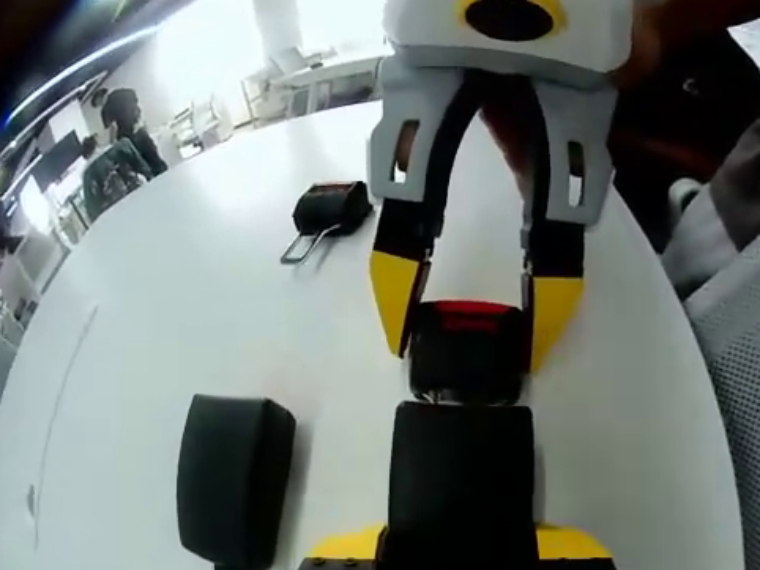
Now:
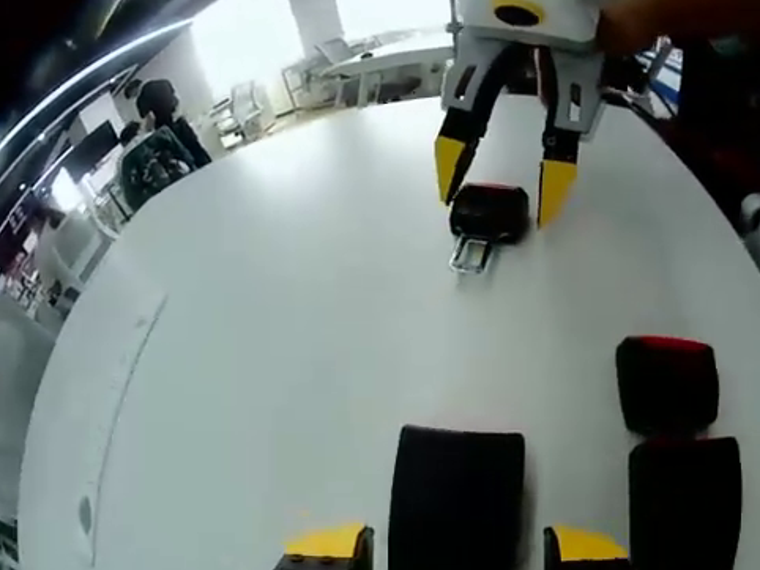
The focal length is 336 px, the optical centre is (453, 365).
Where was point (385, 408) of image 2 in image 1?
[215, 381]
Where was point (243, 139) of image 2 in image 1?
[201, 150]
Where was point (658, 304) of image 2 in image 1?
[492, 276]
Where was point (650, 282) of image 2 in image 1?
[489, 256]
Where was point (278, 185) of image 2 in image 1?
[196, 196]
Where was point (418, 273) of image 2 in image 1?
[268, 266]
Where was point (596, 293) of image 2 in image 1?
hidden
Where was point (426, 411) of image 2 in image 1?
[242, 383]
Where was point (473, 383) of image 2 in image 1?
[282, 357]
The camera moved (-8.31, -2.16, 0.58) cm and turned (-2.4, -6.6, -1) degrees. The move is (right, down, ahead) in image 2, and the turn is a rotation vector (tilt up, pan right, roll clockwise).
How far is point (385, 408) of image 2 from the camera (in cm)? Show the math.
Same point in image 1: (215, 381)
Lens distortion: too large to triangulate
Depth by eye ≈ 16.6 cm
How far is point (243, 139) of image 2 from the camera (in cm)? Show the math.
Same point in image 1: (201, 150)
Lens distortion: too large to triangulate
Depth by eye ≈ 248.5 cm
